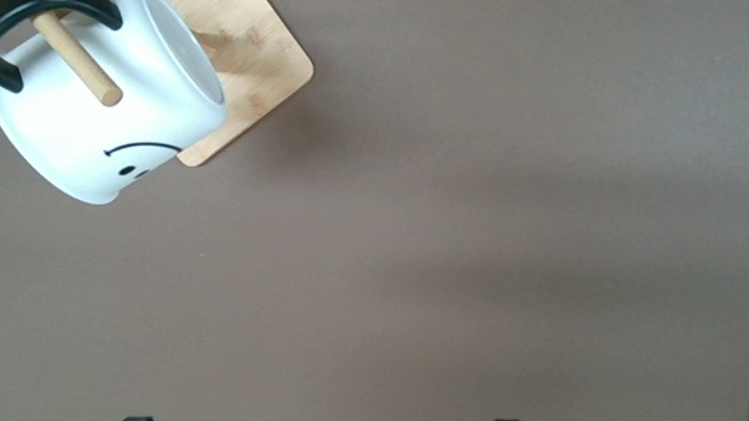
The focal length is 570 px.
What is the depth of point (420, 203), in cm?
56.7
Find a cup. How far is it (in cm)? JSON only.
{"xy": [93, 147], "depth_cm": 27.5}
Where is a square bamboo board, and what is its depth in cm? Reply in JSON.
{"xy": [259, 59], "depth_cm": 53.8}
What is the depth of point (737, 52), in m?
0.528
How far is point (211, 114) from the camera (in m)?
0.295
